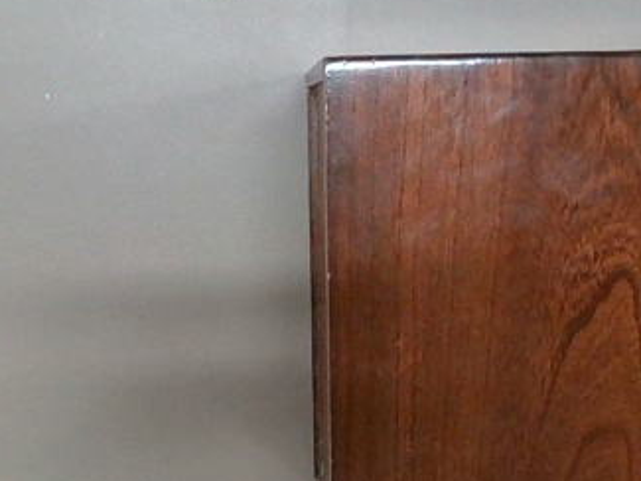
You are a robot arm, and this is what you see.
what depth is pixel <308, 87> at
A: 22 inches B: 15 inches
A
Looking at this photo, is pixel <365, 245> farther from the camera than pixel <245, 30>?
A: Yes B: No
B
distance camera pixel <326, 312>
A: 16 inches B: 9 inches C: 49 inches D: 28 inches
A
Q: distance between pixel <365, 245> and pixel <18, 306>?
A: 13 inches B: 99 inches C: 51 inches D: 26 inches
A
How far from pixel <308, 87> is pixel <245, 30>?
A: 3 inches B: 22 inches C: 6 inches D: 11 inches
A
Depth reading at pixel <93, 22>?
A: 35 inches B: 22 inches
B
How far is pixel <18, 306> from me, looking through this camera?
A: 63 inches B: 39 inches C: 24 inches D: 103 inches
C
